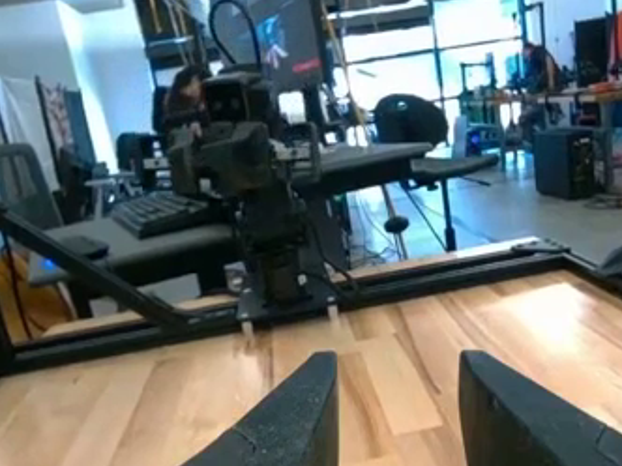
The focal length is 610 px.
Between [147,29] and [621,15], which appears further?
[147,29]

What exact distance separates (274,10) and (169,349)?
756 mm

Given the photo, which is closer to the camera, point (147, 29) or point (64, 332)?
point (64, 332)

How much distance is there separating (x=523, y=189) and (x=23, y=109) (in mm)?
4290

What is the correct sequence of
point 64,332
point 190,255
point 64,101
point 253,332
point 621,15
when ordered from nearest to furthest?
point 253,332 → point 64,332 → point 190,255 → point 621,15 → point 64,101

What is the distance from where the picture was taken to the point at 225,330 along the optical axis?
30.10 inches

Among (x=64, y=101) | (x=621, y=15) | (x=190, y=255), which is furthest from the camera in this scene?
(x=64, y=101)

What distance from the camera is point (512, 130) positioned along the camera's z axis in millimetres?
5380

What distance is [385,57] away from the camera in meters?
5.36

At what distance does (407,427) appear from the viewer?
1.535 feet

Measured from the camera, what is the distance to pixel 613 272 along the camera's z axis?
670 mm

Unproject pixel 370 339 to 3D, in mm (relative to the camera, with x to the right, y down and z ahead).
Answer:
(66, 118, 658)

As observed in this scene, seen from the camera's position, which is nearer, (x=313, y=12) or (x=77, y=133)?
(x=313, y=12)

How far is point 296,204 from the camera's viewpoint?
0.74 meters

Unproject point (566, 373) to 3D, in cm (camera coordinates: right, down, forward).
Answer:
(22.3, 12.2, 50.7)

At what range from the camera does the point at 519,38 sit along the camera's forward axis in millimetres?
5350

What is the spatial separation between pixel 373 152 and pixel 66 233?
0.71 meters

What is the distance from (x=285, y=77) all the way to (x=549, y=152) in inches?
166.88

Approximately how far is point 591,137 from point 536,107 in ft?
2.19

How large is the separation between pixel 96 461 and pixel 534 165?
522.2 cm

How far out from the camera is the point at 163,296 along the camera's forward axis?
1.07 metres

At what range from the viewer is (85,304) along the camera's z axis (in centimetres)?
110.3

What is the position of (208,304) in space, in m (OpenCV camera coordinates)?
(-0.146, 0.104, 0.887)
